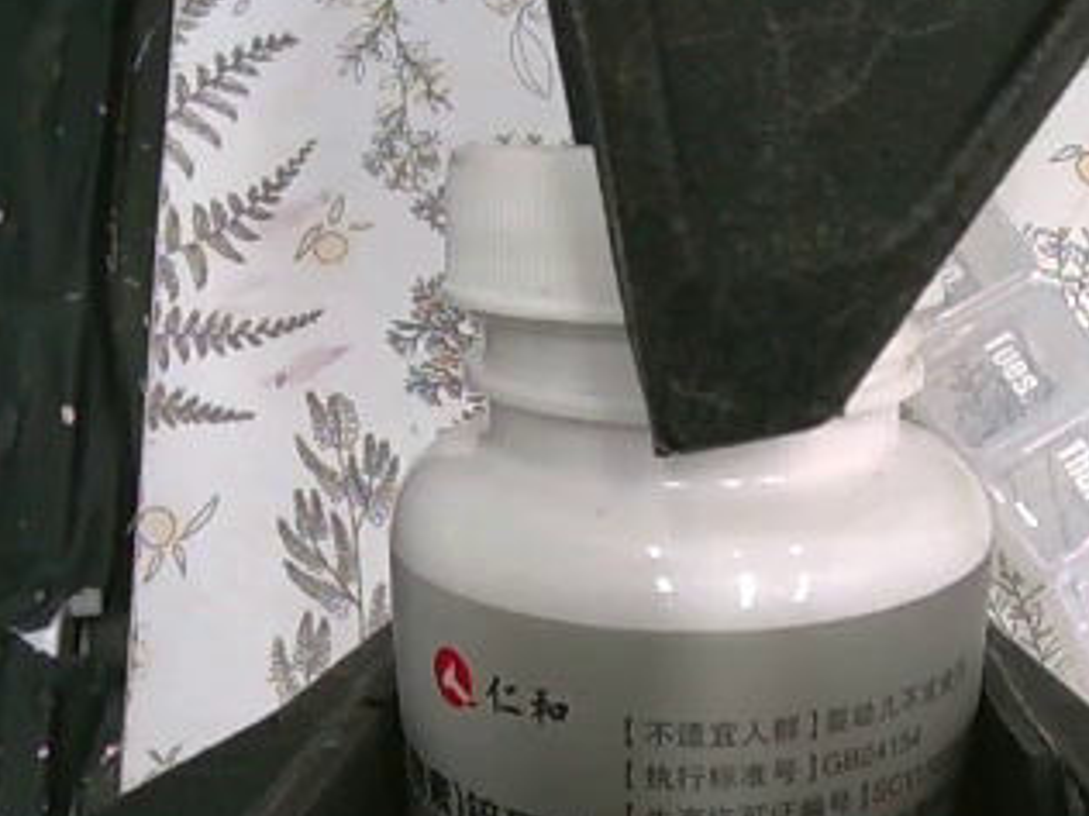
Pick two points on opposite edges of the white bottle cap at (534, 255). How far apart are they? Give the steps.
True span ~ 1.2 cm
Edge pixels: (532, 319), (538, 150)
Span in the image = sqrt((538 - 532)**2 + (319 - 150)**2) = 169 px
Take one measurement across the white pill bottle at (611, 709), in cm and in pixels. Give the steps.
True span ~ 4.5 cm
Edge pixels: (404, 709), (973, 709)
Span in the image = 973 - 404 = 569 px
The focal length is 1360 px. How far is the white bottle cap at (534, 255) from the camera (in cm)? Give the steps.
Distance from the camera = focal length * true span / span in the image = 1360 * 1.2 / 169 = 9.7 cm
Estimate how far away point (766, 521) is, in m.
0.096
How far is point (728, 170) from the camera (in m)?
0.081
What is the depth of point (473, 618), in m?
0.098
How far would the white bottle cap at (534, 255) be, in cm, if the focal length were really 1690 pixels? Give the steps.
Distance from the camera = focal length * true span / span in the image = 1690 * 1.2 / 169 = 12.0 cm
